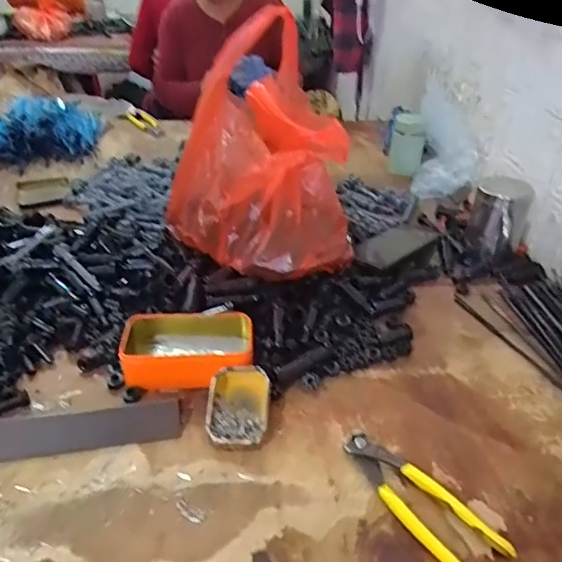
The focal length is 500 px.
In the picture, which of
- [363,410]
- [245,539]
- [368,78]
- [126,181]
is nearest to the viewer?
[245,539]

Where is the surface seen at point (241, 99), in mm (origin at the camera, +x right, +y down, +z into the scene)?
(-46, -212, 583)

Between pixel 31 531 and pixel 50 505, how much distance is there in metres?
0.02

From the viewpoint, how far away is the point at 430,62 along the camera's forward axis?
3.703 ft

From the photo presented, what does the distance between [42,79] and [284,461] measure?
2.24 m

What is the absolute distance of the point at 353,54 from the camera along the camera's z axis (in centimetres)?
154.1

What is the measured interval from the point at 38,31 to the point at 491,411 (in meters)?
2.25

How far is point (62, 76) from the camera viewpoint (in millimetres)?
2140

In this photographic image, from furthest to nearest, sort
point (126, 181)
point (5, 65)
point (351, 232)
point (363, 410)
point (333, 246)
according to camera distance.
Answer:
point (5, 65) → point (126, 181) → point (351, 232) → point (333, 246) → point (363, 410)

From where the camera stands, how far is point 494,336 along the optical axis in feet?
2.08

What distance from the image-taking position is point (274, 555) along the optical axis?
41.8cm

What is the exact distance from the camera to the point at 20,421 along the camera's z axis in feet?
1.70

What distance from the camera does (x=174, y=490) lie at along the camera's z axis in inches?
18.47

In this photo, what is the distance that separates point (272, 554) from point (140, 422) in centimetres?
18.7

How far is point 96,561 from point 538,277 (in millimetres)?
636

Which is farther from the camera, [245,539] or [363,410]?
[363,410]

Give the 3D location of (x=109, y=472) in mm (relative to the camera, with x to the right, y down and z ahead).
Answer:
(-164, 184, 483)

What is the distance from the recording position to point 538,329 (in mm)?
640

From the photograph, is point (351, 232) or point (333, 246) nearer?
point (333, 246)

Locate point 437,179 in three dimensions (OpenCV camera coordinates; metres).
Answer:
(0.293, -0.189, 0.933)

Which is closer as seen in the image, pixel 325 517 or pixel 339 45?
pixel 325 517

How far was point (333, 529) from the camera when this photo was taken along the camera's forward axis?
436 mm

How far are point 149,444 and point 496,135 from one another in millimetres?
761
